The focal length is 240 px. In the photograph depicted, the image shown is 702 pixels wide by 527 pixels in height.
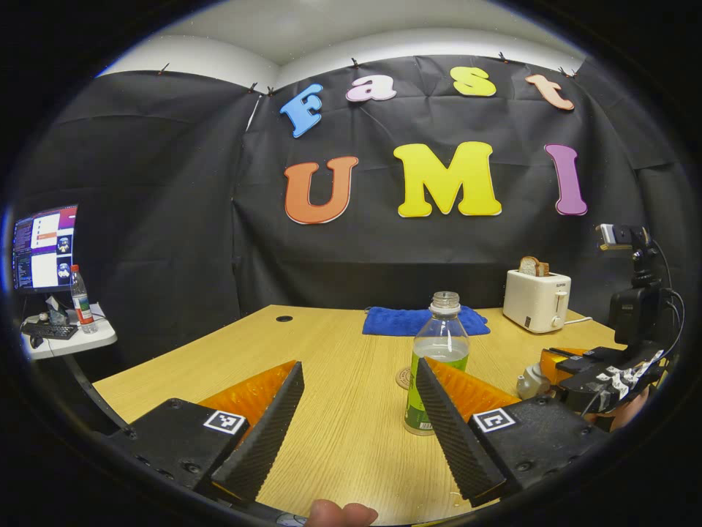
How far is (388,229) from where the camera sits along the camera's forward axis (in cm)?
67.0

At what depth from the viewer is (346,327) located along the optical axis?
1.871ft

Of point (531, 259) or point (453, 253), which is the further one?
point (453, 253)

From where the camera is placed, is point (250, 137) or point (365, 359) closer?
point (365, 359)

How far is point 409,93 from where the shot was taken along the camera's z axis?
624 millimetres

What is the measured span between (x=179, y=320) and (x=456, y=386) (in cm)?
85.5

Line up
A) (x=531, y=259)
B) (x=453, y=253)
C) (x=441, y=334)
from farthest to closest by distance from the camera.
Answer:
(x=453, y=253) → (x=531, y=259) → (x=441, y=334)

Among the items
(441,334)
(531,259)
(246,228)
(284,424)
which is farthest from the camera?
(246,228)

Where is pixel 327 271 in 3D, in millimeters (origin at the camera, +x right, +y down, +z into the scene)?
(-76, 28, 735)

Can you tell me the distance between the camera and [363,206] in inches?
27.42

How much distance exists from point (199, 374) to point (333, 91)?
1.22m

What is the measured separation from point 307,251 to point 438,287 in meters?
0.43

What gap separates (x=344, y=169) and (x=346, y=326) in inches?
22.23

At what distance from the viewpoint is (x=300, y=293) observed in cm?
78.0

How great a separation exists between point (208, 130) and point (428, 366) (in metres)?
1.13

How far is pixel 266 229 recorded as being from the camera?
80.2cm

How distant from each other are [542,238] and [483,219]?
217 millimetres

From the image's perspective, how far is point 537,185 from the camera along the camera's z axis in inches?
19.99

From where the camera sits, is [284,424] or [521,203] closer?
[284,424]

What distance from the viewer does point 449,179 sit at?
1.969 ft

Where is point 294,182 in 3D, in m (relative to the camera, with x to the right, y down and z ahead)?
(-0.209, -0.336, 0.785)

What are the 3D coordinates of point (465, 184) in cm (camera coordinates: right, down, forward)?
(33.5, -26.7, 58.6)

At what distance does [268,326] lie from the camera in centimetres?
57.2
